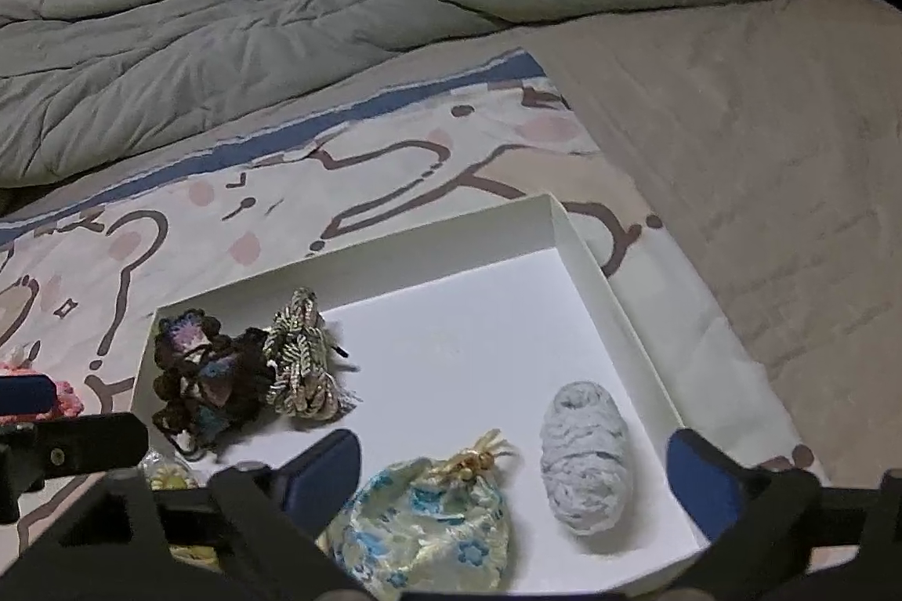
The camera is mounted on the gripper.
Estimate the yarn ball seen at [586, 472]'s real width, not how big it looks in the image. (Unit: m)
roughly 0.043 m
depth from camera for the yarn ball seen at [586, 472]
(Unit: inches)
That's 10.3 in.
